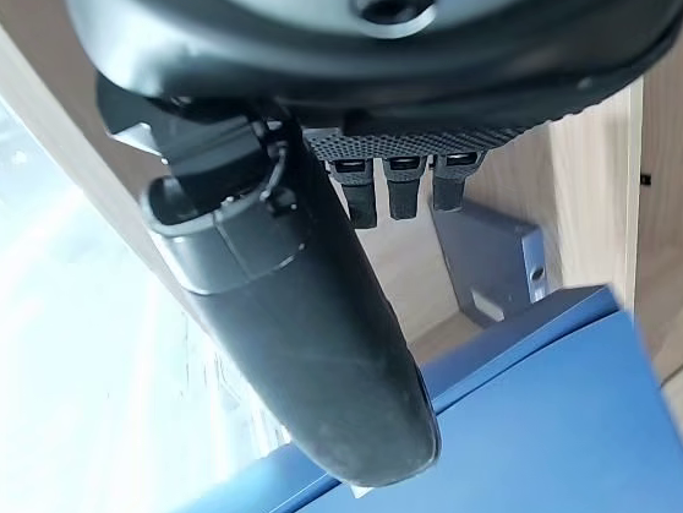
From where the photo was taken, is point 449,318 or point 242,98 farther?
point 449,318

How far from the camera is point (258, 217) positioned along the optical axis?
0.06 metres

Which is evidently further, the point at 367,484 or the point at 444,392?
the point at 444,392

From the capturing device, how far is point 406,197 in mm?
160

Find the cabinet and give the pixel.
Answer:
(664, 195)

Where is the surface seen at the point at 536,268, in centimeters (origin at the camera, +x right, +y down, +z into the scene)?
(22.1, 1.4, 41.2)

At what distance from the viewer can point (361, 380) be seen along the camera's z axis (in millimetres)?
70

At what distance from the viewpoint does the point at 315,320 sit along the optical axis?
6.3 centimetres

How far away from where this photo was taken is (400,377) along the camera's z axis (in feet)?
0.24

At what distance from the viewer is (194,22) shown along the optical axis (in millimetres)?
44

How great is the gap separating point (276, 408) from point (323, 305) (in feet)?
0.08

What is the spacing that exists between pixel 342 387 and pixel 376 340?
0.01 metres

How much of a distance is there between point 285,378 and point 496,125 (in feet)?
0.19

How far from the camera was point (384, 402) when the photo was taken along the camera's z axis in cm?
7.3

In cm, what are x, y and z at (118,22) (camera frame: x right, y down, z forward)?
(-2.7, -2.9, 4.7)

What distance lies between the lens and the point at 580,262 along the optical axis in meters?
0.37

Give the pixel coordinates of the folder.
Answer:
(542, 427)

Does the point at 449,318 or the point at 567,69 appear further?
the point at 449,318
